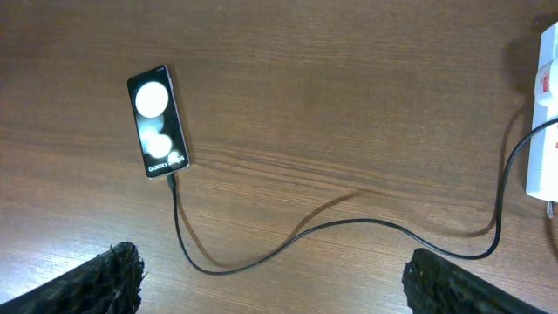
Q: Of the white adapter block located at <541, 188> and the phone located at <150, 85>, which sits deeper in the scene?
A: The phone
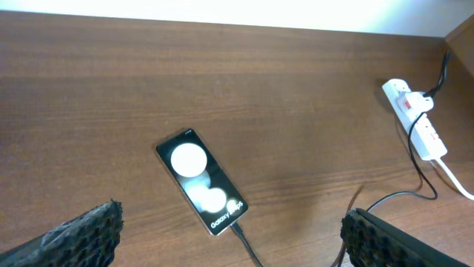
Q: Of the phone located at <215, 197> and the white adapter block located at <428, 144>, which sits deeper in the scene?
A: The white adapter block
